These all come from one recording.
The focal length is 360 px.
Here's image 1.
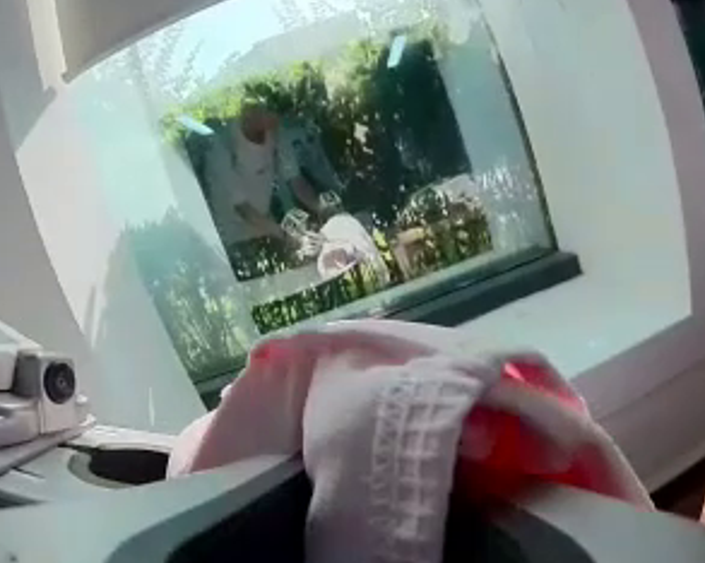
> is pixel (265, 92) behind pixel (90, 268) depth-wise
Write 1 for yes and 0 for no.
1
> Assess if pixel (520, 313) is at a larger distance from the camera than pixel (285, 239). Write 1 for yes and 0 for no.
0
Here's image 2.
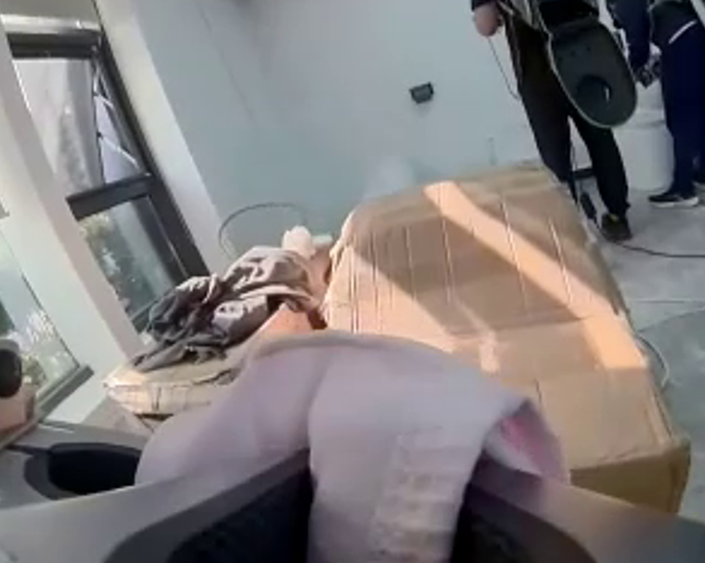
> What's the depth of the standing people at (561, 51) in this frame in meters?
1.15
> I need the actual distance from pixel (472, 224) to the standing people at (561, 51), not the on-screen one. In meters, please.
1.06
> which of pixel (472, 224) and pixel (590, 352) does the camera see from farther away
pixel (472, 224)
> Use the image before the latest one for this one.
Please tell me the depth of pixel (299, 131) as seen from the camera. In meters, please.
0.72
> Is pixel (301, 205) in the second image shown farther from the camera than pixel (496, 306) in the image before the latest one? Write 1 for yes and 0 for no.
1
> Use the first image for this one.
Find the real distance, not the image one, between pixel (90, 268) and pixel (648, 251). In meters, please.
0.85
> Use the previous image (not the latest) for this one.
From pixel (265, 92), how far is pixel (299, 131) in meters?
0.11
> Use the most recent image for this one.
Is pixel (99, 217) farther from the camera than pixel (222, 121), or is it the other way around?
pixel (222, 121)
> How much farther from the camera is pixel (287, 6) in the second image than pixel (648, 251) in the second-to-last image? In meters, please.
2.07
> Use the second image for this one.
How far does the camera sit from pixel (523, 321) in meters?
0.60
